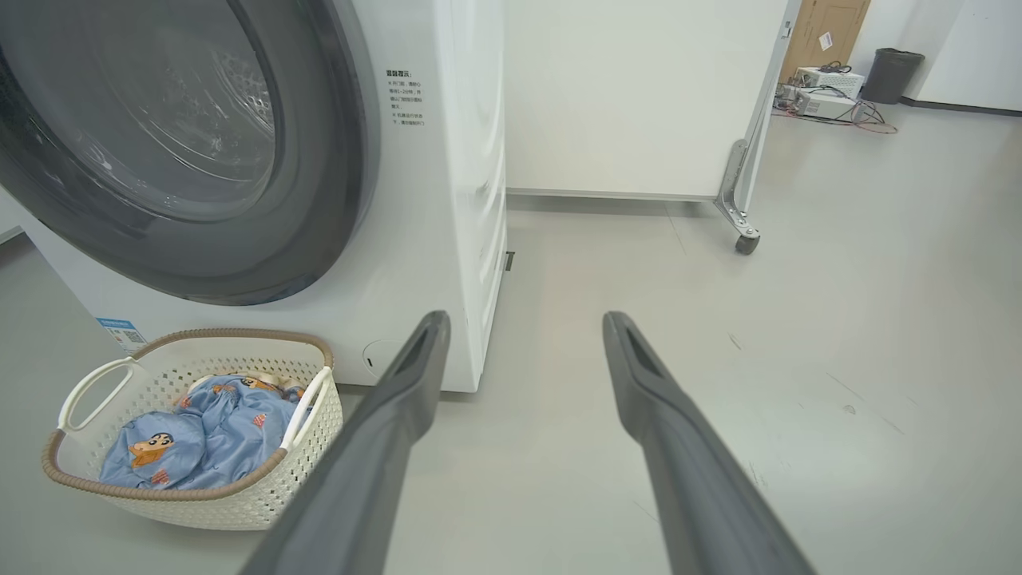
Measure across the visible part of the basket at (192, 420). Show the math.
True size ≈ 26.1 cm
Opposite edges: (188, 526), (196, 329)
Size in pixels = √((196 - 188)² + (526 - 329)²) = 197 px
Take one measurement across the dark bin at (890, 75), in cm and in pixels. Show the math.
True size ≈ 22.5 cm
Opposite edges: (871, 69), (908, 82)
Size in pixels = √((908 - 871)² + (82 - 69)²) = 39 px
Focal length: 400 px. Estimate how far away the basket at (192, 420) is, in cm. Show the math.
Distance = focal length × true size / size in pixels = 400 × 26.1 / 197 = 53.0 cm
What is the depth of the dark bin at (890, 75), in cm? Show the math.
Distance = focal length × true size / size in pixels = 400 × 22.5 / 39 = 230.8 cm
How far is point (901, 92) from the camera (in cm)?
232.8
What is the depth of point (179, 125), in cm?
43.7
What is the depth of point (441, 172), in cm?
39.4
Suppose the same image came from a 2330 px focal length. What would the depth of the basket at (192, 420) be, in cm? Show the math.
Distance = focal length × true size / size in pixels = 2330 × 26.1 / 197 = 308.7 cm
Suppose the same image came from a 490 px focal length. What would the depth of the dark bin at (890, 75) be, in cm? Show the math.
Distance = focal length × true size / size in pixels = 490 × 22.5 / 39 = 282.7 cm
